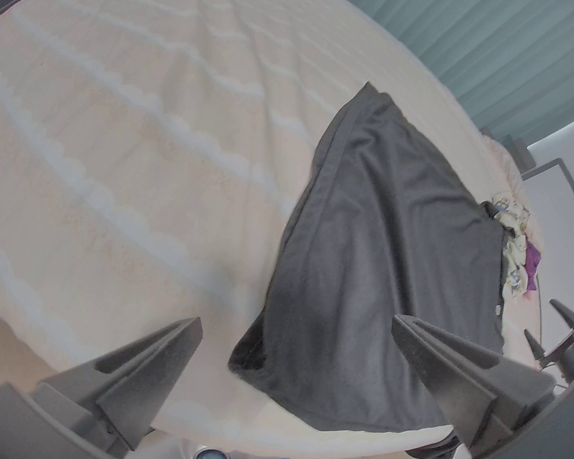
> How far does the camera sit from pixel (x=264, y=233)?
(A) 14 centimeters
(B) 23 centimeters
(A) 14 centimeters
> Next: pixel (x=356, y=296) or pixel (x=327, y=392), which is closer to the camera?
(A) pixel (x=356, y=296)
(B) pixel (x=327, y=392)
(B) pixel (x=327, y=392)
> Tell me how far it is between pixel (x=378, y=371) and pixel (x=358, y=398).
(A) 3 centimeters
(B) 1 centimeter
(A) 3 centimeters
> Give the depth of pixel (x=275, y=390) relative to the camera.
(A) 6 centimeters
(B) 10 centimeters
(B) 10 centimeters
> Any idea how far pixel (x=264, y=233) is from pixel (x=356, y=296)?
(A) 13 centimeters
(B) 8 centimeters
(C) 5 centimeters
(B) 8 centimeters
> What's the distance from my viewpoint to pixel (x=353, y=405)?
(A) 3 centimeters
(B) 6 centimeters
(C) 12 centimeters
(C) 12 centimeters
